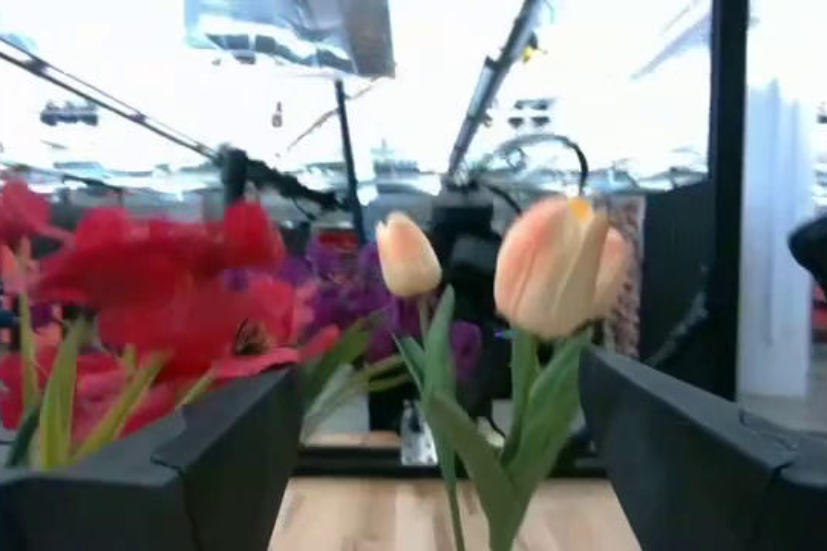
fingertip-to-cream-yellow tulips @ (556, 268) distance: 6 cm.
